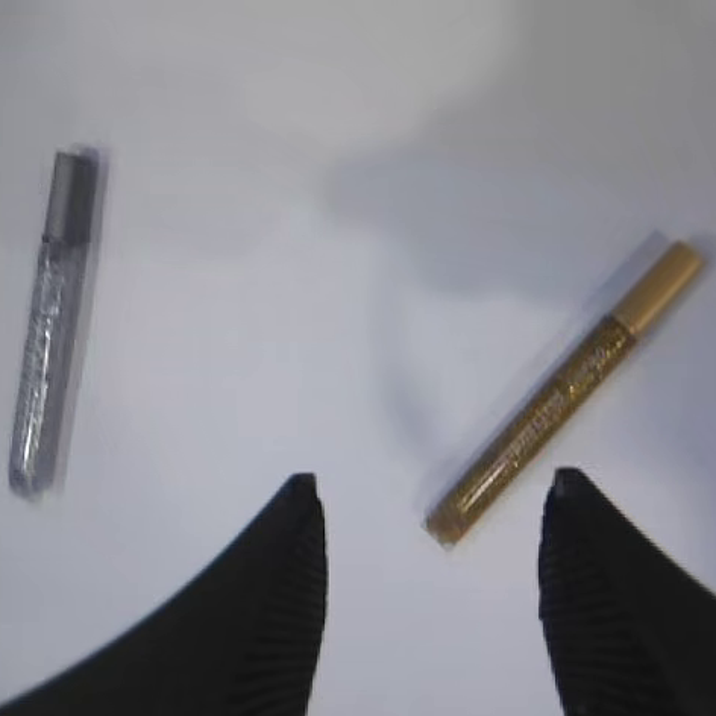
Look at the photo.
Question: How much distance separates the camera from the gold glue near (568, 393), in centimeters? Just the number.
Answer: 24.8

Question: Before I go further, how long is the silver-blue glue near (49, 322), in centimeters? Just the number.
Answer: 13.1

